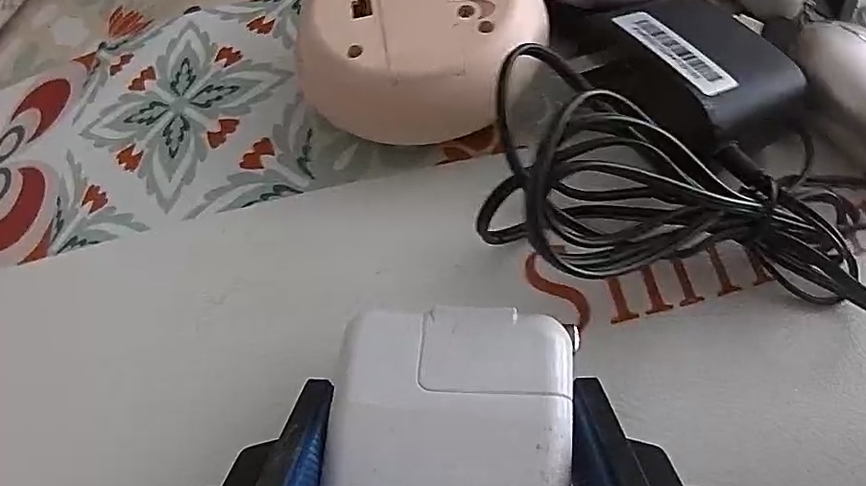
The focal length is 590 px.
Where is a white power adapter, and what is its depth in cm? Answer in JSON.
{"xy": [448, 444], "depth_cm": 9.6}
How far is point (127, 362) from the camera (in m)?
0.14
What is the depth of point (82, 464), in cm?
12.6
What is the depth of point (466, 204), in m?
0.16
